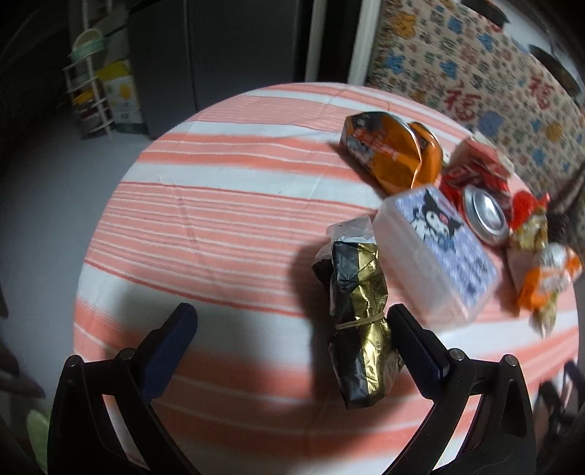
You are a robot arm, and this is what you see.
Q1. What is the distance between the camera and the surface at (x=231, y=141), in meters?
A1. About 0.206 meters from the camera.

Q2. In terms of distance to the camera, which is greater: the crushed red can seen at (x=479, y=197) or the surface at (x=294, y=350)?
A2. Looks like the crushed red can seen at (x=479, y=197).

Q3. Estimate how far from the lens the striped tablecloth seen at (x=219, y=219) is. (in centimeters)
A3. About 15.5 centimeters.

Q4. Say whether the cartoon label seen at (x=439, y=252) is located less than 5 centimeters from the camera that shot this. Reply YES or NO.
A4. NO

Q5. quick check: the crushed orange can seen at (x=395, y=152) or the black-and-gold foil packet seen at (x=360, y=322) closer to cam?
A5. The black-and-gold foil packet is closer.

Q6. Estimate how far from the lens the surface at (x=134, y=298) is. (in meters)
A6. It's roughly 0.119 meters from the lens.

